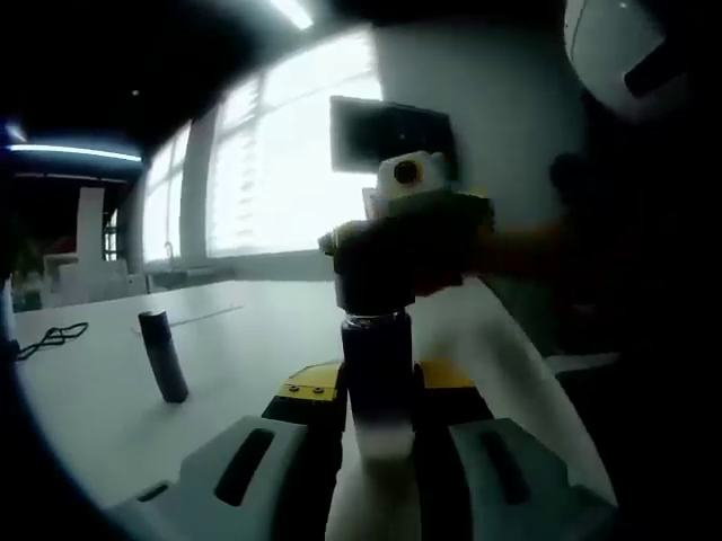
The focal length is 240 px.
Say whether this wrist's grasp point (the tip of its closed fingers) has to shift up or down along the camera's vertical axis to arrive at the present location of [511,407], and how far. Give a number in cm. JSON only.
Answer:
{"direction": "down", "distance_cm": 5.8}

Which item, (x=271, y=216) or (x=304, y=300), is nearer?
(x=304, y=300)

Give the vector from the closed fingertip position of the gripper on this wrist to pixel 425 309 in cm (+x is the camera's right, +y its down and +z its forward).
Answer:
(11.5, 4.2, 32.5)

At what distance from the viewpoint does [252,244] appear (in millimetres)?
1677

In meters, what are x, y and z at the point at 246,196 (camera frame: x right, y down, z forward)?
(-0.973, -0.520, 1.690)

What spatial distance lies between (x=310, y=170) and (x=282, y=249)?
22.36 inches

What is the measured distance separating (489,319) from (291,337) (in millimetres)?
307

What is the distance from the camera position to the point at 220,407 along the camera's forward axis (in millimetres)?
144

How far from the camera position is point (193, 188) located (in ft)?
6.60

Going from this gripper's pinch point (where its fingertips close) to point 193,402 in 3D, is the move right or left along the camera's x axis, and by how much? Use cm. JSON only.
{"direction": "left", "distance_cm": 15.1}

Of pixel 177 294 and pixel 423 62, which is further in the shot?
pixel 423 62

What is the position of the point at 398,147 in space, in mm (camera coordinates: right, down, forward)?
(136, -508, 969)

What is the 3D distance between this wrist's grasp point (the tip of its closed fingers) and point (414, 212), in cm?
14.8

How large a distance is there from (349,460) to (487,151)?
135.5 centimetres

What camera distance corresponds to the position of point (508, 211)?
3.453 ft

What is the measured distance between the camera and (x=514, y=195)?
1029mm

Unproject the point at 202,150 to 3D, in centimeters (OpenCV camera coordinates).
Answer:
(-184.4, -123.9, 197.6)

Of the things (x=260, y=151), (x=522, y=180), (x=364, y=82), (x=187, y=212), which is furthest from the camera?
(x=187, y=212)

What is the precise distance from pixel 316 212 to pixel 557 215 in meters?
1.42

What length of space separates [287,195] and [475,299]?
143.2 centimetres

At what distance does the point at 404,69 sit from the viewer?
1.20 meters

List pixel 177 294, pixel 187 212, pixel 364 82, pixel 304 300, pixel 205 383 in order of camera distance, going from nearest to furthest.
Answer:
pixel 205 383 → pixel 304 300 → pixel 177 294 → pixel 364 82 → pixel 187 212

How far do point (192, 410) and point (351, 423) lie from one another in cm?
13.6

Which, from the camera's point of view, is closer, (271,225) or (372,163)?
(372,163)

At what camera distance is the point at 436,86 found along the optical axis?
44.50 inches

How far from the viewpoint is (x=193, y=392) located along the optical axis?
0.510ft

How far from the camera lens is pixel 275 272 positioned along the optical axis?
63.06 inches
